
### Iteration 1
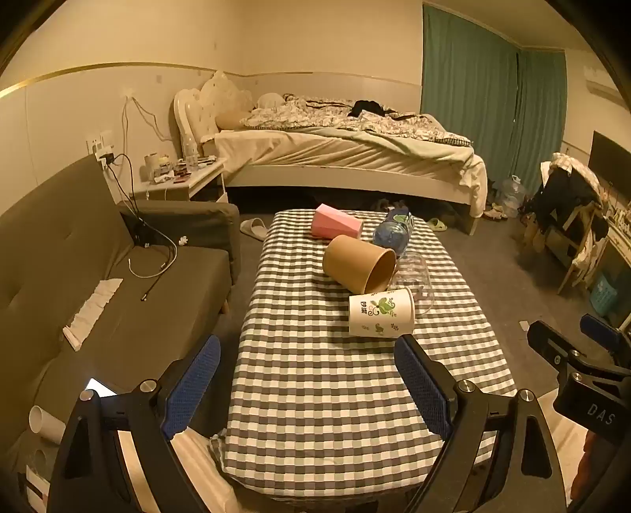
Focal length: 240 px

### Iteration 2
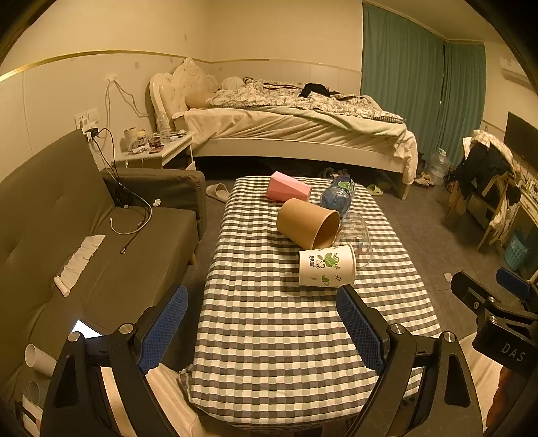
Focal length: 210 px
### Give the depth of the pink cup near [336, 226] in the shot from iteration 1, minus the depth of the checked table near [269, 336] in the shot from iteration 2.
21.7 centimetres

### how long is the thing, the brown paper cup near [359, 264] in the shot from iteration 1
about 11.4 centimetres

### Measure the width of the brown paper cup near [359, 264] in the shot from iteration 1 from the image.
about 7.6 centimetres

